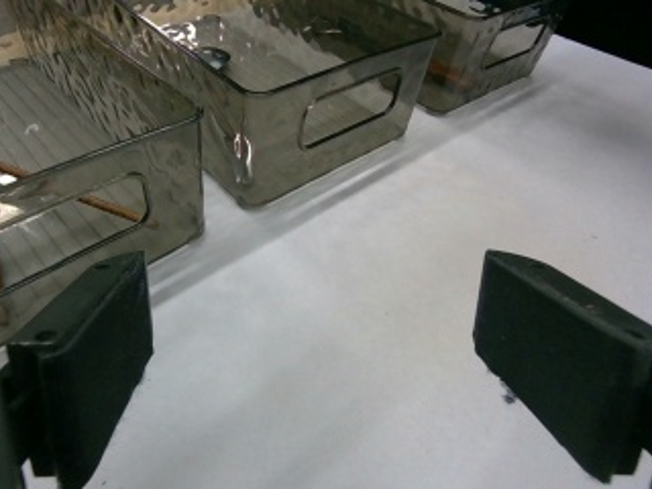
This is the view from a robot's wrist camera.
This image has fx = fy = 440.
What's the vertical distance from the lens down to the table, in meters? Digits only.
0.181
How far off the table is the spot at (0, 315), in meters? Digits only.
0.020
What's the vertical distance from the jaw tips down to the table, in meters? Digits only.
0.094
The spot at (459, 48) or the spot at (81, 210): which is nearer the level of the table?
spot at (81, 210)
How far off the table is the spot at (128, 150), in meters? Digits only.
0.073
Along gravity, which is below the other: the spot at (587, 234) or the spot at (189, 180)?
spot at (587, 234)
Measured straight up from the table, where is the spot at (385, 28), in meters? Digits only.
0.064
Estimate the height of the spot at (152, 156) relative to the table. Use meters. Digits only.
0.066
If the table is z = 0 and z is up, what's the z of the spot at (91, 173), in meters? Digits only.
0.069
